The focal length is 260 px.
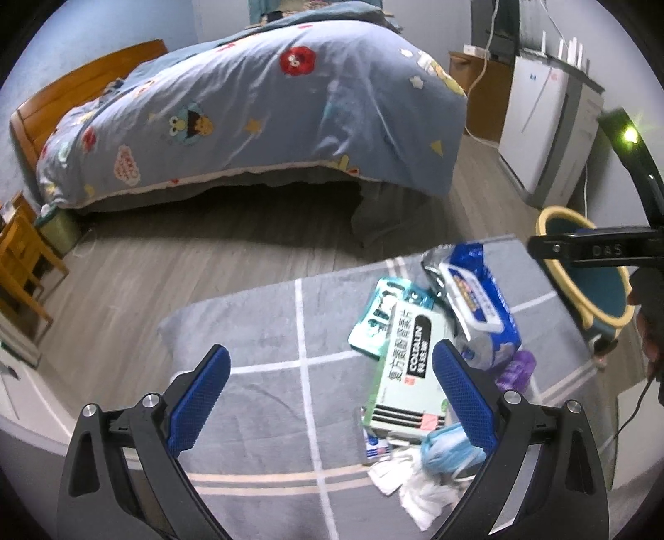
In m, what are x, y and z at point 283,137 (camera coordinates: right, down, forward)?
(-0.105, -0.296, 0.490)

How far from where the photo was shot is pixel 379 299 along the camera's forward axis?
28.1 centimetres

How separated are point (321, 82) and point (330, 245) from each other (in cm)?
39.9

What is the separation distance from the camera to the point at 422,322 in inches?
9.38

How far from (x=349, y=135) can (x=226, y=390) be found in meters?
0.466

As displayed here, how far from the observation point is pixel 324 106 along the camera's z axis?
1.418ft

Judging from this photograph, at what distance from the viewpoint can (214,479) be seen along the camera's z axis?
0.555ft

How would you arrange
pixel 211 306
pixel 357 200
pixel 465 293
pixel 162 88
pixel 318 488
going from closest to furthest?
pixel 318 488 < pixel 465 293 < pixel 211 306 < pixel 162 88 < pixel 357 200

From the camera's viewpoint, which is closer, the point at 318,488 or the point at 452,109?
the point at 318,488

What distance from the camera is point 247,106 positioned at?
45.2 centimetres

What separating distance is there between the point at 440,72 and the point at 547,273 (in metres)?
0.416

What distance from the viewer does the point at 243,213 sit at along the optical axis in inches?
30.43

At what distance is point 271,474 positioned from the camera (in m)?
0.178

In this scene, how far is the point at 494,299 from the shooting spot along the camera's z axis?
24.9 centimetres

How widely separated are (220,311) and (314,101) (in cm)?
42.9

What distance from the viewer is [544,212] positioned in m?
0.322

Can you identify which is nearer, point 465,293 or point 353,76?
point 465,293

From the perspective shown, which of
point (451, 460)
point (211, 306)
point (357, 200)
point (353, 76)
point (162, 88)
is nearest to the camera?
point (451, 460)

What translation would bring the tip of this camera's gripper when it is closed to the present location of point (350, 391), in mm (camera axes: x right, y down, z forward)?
(18, 79, 98)

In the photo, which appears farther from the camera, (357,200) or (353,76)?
(357,200)

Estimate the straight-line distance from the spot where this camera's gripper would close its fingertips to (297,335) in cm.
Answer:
14.6

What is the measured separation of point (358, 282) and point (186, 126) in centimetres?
59.1

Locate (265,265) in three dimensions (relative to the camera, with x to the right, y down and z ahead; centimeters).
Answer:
(-16.8, -2.2, 63.5)

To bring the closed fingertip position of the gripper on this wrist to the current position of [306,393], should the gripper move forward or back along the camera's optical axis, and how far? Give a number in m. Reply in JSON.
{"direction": "forward", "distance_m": 0.099}

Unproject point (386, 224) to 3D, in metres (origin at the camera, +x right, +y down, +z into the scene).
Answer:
(0.146, -0.131, 0.661)

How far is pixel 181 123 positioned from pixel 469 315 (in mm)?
727

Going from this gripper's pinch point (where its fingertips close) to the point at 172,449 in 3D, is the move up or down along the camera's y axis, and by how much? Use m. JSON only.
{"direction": "down", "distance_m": 0.017}
